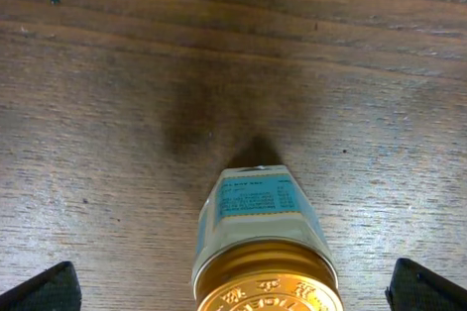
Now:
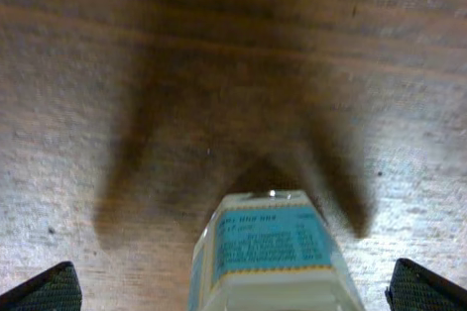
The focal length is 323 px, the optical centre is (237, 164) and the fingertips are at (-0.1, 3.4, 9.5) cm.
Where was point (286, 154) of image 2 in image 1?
[269, 135]
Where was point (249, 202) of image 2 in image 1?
[242, 173]
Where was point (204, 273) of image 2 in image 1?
[208, 225]
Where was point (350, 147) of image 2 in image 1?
[320, 130]
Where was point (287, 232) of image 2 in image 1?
[270, 191]
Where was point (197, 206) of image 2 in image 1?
[202, 179]
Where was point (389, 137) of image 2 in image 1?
[349, 121]
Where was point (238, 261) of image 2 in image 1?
[233, 210]
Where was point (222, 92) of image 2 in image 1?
[220, 88]
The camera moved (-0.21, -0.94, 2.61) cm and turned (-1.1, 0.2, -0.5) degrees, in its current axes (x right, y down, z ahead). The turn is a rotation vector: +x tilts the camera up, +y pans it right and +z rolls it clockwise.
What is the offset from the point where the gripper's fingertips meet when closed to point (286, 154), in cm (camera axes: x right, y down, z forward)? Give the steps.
In image 1: (269, 135)
Lens distortion: small
Without the rotation = (269, 135) rotated by (1.1, -0.2, 0.5) degrees = (268, 129)
Disparity in y = 129 - 154 = -25 px
Pixels from centre = 129 - 164 = -35 px
Depth = (focal length · move down - pixels from centre · move ahead) / disparity = (323 · (-0.94) - (-35) · 2.61) / (-25) = (-303.62 - (-91.35)) / (-25) = -212.27 / (-25) = 8.5 cm
Right of the camera = (x - centre x) · depth / focal length = (286 - 237) · 8.5 / 323 = 1.3 cm
Down from the camera = (y - centre y) · depth / focal length = (154 - 164) · 8.5 / 323 = -0.3 cm
From the fingertips = (right, down, depth) - fingertips = (1.3, -0.3, 8.5) - (-0.1, 3.4, 9.5) = (1.4, -3.7, -1.0) cm
Between the fingers? no
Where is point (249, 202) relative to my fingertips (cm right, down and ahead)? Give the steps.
In image 1: (242, 173)
Lens distortion: small
Without the rotation = (242, 173) rotated by (1.1, -0.2, 0.5) degrees = (241, 167)
Disparity in y = 167 - 202 = -35 px
Pixels from centre = 167 - 164 = 3 px
Depth = (focal length · move down - pixels from centre · move ahead) / disparity = (323 · (-0.94) - 3 · 2.61) / (-35) = (-303.62 - 7.83) / (-35) = -311.45 / (-35) = 8.9 cm
Right of the camera = (x - centre x) · depth / focal length = (249 - 237) · 8.9 / 323 = 0.3 cm
Down from the camera = (y - centre y) · depth / focal length = (202 - 164) · 8.9 / 323 = 1.0 cm
From the fingertips = (right, down, depth) - fingertips = (0.3, 1.0, 8.9) - (-0.1, 3.4, 9.5) = (0.4, -2.4, -0.6) cm
Between the fingers? no
